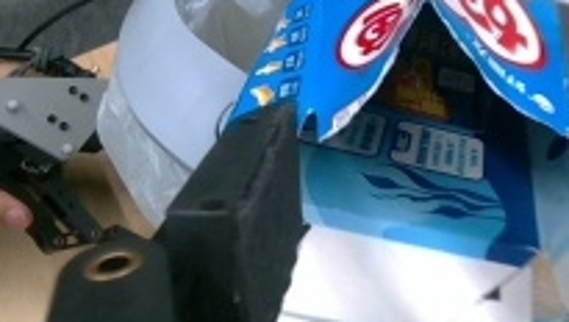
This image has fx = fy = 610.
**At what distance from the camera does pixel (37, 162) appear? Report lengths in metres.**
Close to 0.399m.

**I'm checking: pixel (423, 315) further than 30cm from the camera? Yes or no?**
No

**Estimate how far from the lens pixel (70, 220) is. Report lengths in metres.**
Somewhere near 0.413m.

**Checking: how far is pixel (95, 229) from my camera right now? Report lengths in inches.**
About 16.5in from the camera.

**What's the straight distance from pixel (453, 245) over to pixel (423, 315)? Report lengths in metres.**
Looks like 0.019m.

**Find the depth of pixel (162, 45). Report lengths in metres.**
I'd estimate 0.221m.

